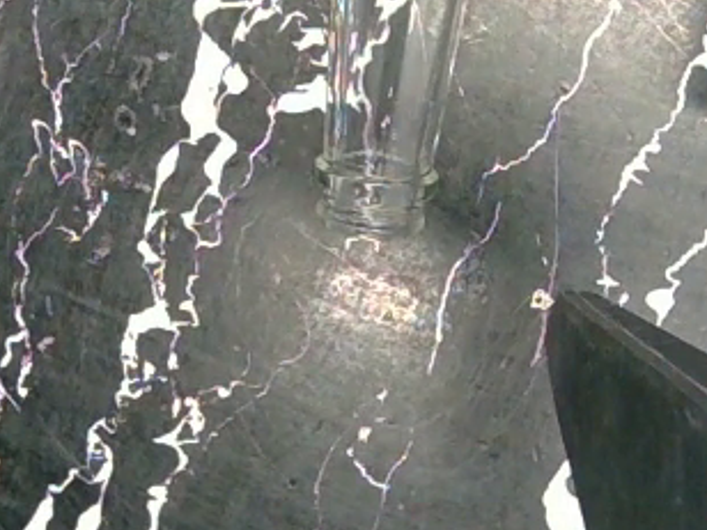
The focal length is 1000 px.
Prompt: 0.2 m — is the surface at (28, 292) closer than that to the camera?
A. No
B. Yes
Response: A

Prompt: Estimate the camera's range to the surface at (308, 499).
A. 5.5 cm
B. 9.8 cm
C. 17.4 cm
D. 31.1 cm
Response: D

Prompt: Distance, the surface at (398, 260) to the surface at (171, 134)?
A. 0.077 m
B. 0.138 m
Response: A

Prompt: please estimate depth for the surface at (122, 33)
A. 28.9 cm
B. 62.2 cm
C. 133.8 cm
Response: A

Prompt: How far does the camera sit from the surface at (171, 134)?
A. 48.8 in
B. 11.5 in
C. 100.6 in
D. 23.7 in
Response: B

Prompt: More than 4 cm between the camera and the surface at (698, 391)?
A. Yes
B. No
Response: A

